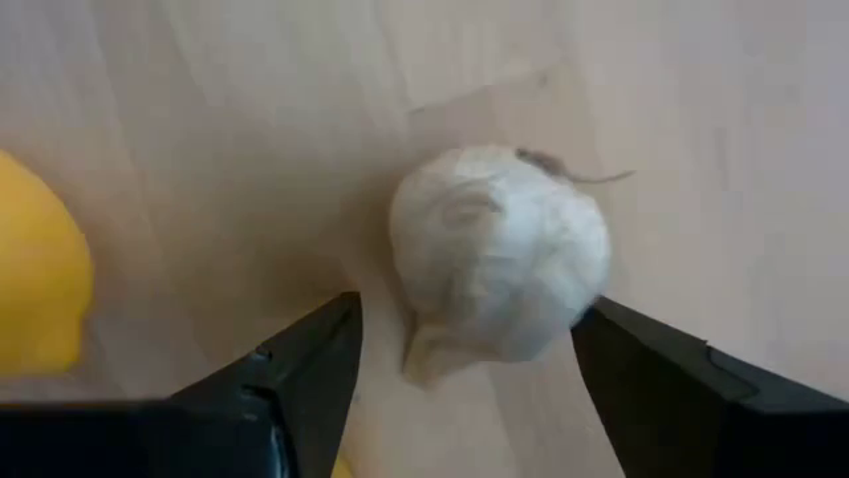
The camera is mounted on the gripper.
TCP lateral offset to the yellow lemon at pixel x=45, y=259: 9 cm to the left.
